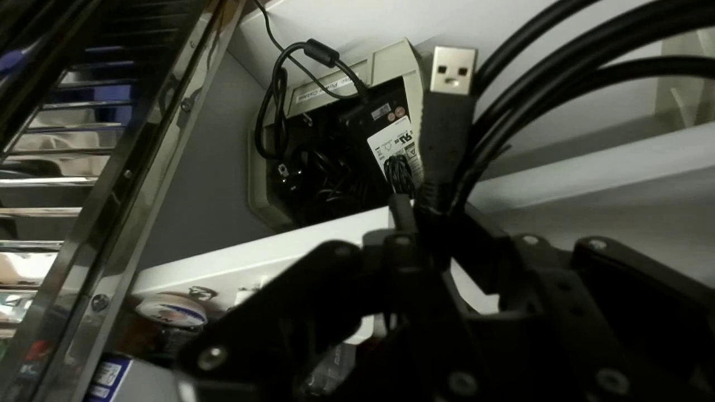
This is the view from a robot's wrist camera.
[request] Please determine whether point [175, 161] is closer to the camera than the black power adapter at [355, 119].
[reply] yep
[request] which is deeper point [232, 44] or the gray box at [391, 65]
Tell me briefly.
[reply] Point [232, 44].
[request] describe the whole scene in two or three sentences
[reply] A black gripper in the foreground is pinching a black cable whose USB plug points upward. Behind it, a grayish bin on a white shelf holds a black power adapter with a white label and some coiled cords. A shiny metal slatted frame runs along the left side, and a round white item and other clutter sit below the shelf.
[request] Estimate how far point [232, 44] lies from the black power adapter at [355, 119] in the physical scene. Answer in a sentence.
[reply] My estimate is 7.8 inches.
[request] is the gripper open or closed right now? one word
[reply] Closed
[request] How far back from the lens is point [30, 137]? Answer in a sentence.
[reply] That's 14.0 inches.
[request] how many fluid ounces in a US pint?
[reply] 16 fluid ounces
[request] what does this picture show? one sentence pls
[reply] A black gripper is holding a bundle of black cable with a USB plug sticking up, in front of a white shelf with a container of electronics on it.
